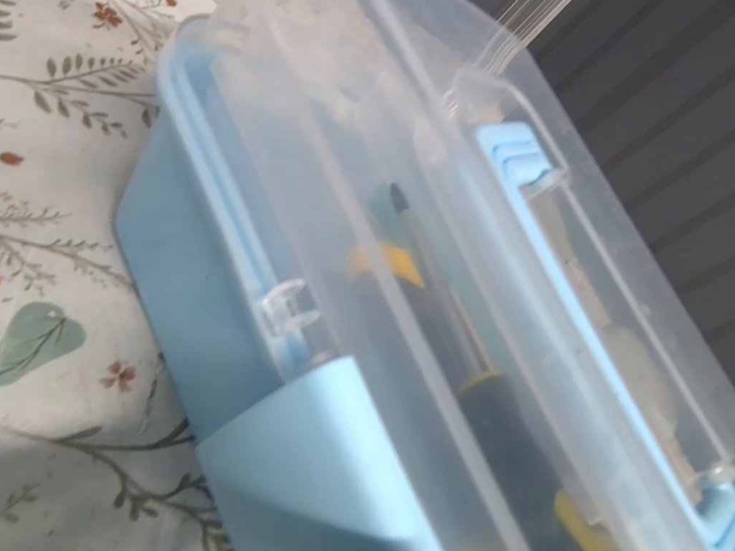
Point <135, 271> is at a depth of 18 centimetres.
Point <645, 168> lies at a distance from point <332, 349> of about 61 centimetres.
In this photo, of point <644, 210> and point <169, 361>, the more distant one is point <644, 210>.
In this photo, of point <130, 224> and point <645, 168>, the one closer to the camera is point <130, 224>.
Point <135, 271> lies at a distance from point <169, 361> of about 3 centimetres.
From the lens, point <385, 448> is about 10 centimetres away.
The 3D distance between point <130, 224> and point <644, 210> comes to 60 centimetres.
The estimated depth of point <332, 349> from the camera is 11 centimetres.
